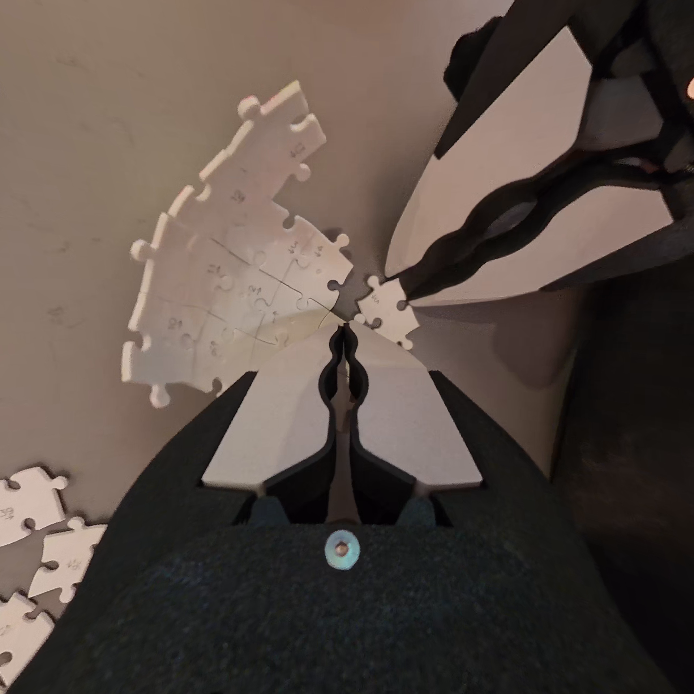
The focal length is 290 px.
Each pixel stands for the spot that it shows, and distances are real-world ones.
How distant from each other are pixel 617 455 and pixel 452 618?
0.167m

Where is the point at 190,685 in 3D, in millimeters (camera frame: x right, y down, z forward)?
(-20, 42, 36)

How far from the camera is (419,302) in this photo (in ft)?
0.480

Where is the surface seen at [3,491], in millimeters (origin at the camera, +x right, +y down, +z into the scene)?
(-147, 62, 125)

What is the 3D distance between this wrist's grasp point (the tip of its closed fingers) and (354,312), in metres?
0.011

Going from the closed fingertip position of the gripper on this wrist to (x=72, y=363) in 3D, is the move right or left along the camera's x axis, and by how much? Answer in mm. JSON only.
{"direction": "left", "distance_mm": 119}

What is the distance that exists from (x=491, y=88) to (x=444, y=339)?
0.343 feet

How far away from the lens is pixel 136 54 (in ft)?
0.395

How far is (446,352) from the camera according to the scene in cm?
16.2

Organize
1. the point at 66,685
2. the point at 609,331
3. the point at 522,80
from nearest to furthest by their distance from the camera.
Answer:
the point at 66,685 < the point at 522,80 < the point at 609,331

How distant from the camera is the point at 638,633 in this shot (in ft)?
0.492

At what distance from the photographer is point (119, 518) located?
0.187 feet

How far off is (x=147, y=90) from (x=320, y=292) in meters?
0.110

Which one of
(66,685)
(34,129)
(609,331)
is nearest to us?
(66,685)

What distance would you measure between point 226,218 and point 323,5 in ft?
0.403

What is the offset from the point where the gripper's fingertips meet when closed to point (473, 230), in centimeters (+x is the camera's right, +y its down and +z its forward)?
(6.8, -5.2, 1.0)

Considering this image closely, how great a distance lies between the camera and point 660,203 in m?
0.089

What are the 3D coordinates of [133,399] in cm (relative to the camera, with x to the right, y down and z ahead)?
(-9.8, 2.4, 13.3)

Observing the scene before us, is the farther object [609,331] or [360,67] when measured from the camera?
[609,331]

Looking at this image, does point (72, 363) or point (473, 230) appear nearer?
point (72, 363)

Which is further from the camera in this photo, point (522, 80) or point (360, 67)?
point (360, 67)

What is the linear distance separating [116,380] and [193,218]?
0.303 feet

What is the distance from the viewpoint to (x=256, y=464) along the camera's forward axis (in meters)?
0.067

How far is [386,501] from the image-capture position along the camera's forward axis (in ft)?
0.234

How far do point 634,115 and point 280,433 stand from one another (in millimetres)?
131

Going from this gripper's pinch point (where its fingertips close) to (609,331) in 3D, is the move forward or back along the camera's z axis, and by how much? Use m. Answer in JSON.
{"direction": "forward", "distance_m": 0.023}

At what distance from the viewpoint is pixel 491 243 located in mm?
122
